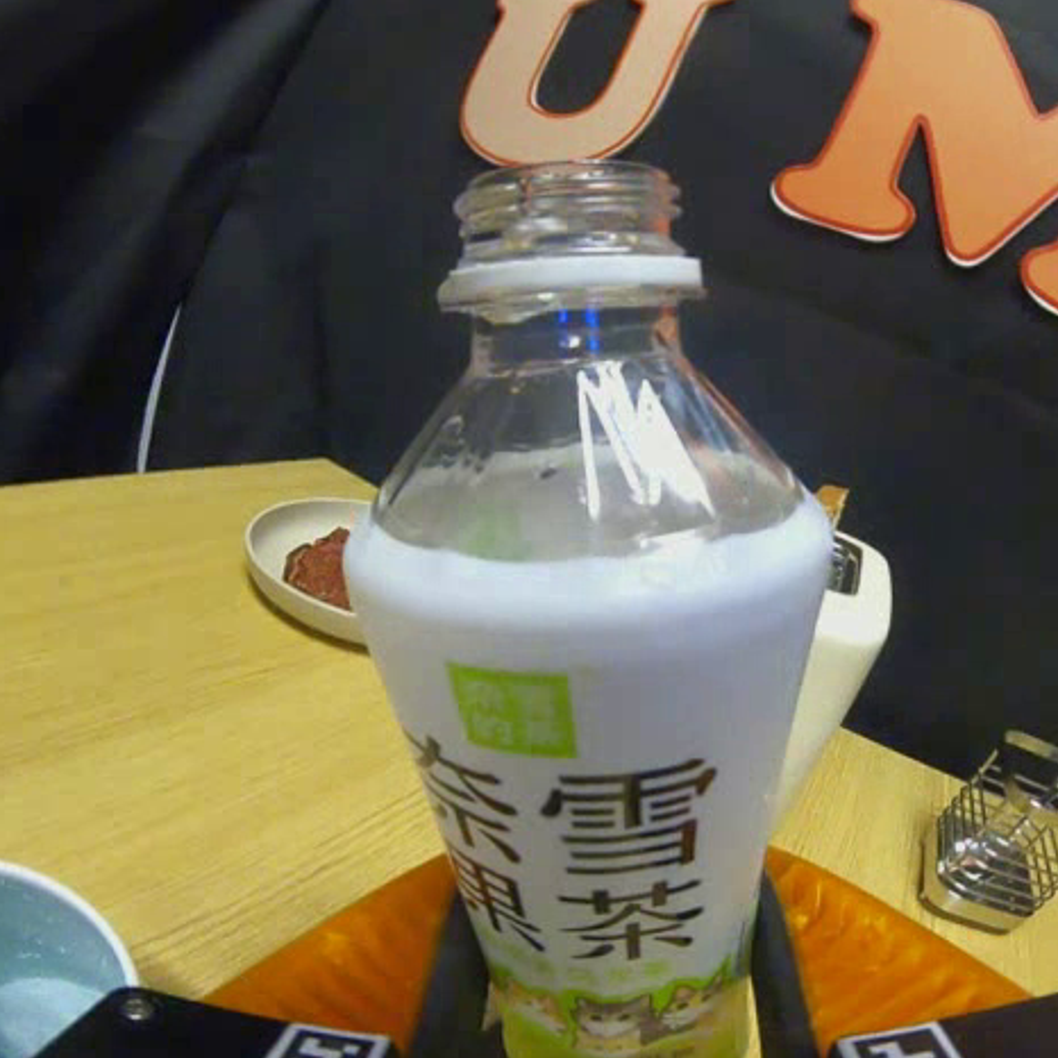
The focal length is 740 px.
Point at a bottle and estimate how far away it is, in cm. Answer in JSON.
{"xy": [589, 541], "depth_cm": 6.9}
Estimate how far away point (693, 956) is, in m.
0.095
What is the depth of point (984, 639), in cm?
45.2
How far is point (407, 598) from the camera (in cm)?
7.1
